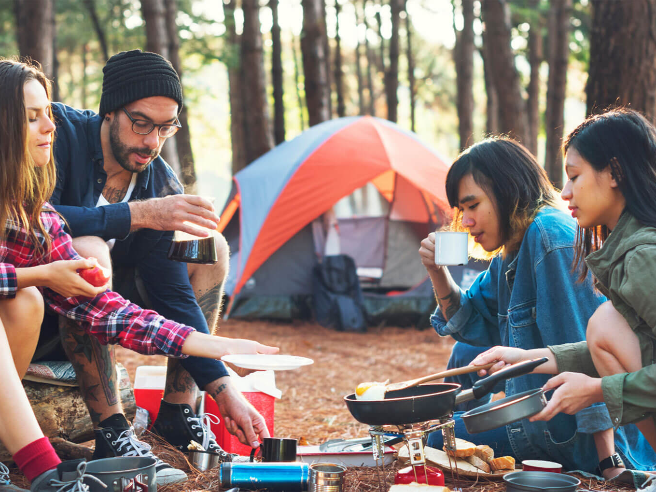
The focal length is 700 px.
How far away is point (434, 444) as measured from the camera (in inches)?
106

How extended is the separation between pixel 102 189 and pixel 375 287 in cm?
484

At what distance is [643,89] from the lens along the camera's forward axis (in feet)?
15.0

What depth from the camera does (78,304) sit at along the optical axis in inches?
88.7

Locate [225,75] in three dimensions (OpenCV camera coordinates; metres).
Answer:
(-4.49, -7.47, 30.82)

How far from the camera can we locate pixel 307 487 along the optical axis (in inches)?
84.1

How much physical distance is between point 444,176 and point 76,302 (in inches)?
212

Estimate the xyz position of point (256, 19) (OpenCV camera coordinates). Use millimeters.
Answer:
(-969, -3067, 9530)

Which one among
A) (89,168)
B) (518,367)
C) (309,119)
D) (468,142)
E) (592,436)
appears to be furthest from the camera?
(309,119)

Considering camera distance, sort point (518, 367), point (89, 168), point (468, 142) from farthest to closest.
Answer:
point (468, 142), point (89, 168), point (518, 367)

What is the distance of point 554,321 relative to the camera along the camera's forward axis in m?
2.39

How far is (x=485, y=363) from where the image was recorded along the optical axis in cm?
212

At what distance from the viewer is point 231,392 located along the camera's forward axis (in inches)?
99.0

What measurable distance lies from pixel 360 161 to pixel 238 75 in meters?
8.33

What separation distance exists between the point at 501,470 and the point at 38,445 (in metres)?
1.43

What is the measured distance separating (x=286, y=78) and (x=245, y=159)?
14222 millimetres

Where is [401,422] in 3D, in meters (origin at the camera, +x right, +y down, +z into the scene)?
(0.20, 0.48, 1.91)

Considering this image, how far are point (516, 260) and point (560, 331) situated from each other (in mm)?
320

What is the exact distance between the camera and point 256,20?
954 cm

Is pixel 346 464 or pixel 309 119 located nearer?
pixel 346 464

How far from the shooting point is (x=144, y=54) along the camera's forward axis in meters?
2.83

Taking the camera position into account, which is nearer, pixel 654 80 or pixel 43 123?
pixel 43 123

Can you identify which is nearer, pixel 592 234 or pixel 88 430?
pixel 592 234
